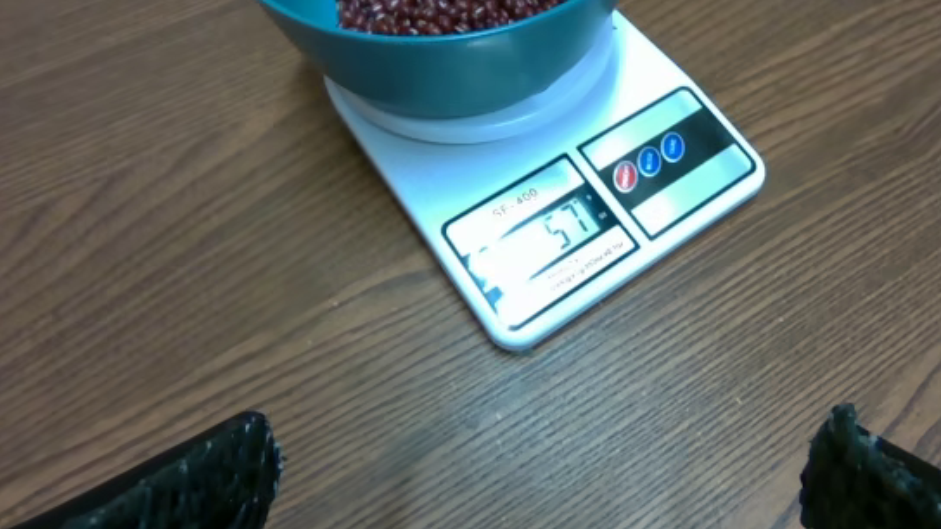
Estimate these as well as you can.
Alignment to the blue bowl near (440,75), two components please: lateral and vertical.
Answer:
left: 3.8 cm, up: 4.0 cm
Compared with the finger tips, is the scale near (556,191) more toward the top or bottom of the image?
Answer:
top
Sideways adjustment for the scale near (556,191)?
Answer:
right: 0.2 cm
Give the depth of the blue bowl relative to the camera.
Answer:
19.4 cm
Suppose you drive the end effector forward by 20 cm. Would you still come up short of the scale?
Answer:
no
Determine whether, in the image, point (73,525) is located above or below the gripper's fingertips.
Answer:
below
